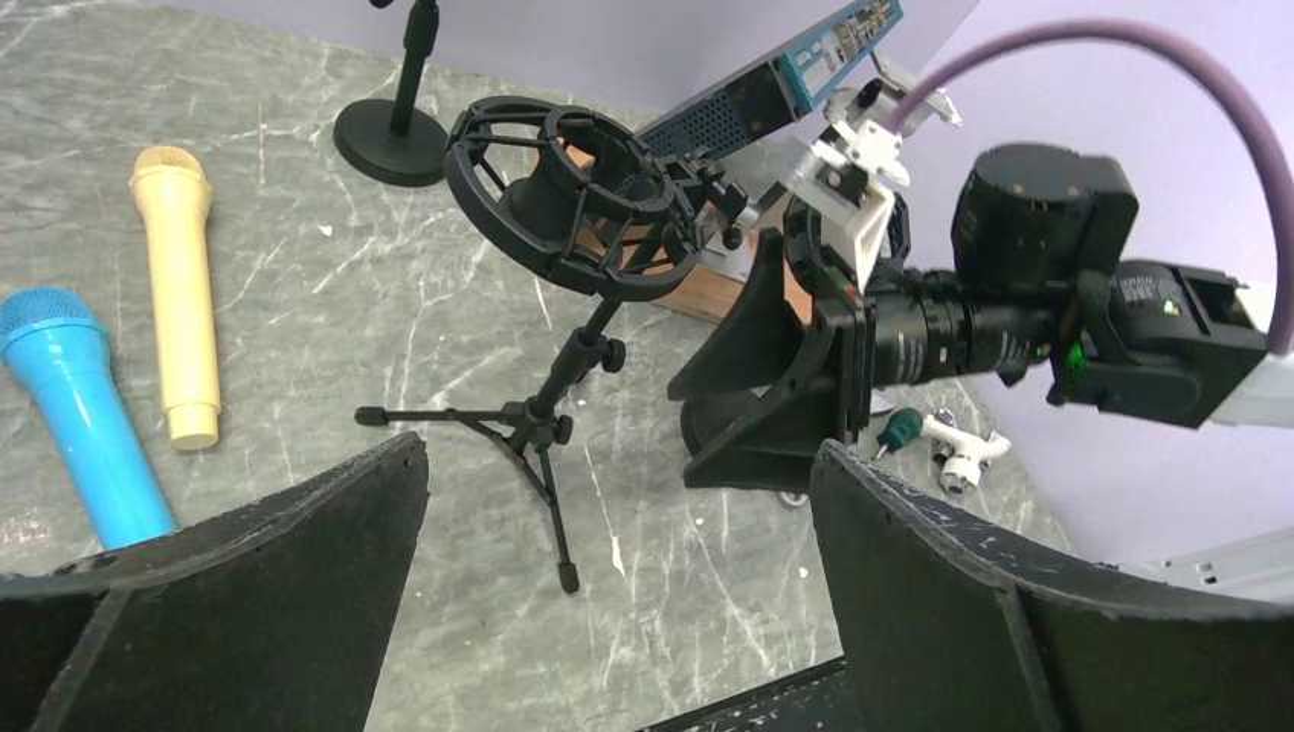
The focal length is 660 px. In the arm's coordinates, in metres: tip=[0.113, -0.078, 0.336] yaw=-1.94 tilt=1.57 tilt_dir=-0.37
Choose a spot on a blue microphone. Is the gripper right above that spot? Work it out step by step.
Blue microphone: at (55, 354)
Where the gripper would land: (378, 721)
Offset right in the picture ≈ -0.227 m
Offset up in the picture ≈ 0.159 m
Picture right, in the arm's axes = (cos(yaw), sin(yaw)) = (cos(-1.94), sin(-1.94)) = (-0.361, -0.933)
Picture up, in the arm's axes = (-sin(yaw), cos(yaw)) = (0.933, -0.361)
Move = offset right × picture right + offset up × picture up = -0.227 × (-0.361, -0.933) + 0.159 × (0.933, -0.361) = (0.230, 0.154) m
Goal = tip + move = (0.113, -0.078) + (0.230, 0.154) = (0.343, 0.076) m
Length of the move = √(0.230² + 0.154²) = 0.277 m
Lined up (within 0.02 m)? 0.277 ≥ 0.02, so no
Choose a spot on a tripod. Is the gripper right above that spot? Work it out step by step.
Tripod: at (540, 427)
Where the gripper would land: (378, 721)
Offset right in the picture ≈ 0.057 m
Offset up in the picture ≈ 0.186 m
Picture right, in the arm's axes = (cos(yaw), sin(yaw)) = (cos(-1.94), sin(-1.94)) = (-0.361, -0.933)
Picture up, in the arm's axes = (-sin(yaw), cos(yaw)) = (0.933, -0.361)
Move = offset right × picture right + offset up × picture up = 0.057 × (-0.361, -0.933) + 0.186 × (0.933, -0.361) = (0.153, -0.120) m
Goal = tip + move = (0.113, -0.078) + (0.153, -0.120) = (0.266, -0.198) m
Length of the move = √(0.153² + (-0.120)²) = 0.194 m
Lined up (within 0.02 m)? 0.194 ≥ 0.02, so no
